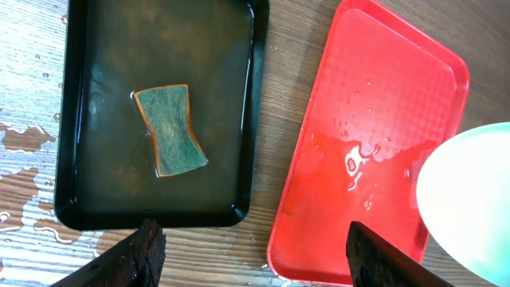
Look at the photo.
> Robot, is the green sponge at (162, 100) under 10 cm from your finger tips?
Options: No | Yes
No
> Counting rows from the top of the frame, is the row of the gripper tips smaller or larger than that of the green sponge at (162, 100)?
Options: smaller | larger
larger
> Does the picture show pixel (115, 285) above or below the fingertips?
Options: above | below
below
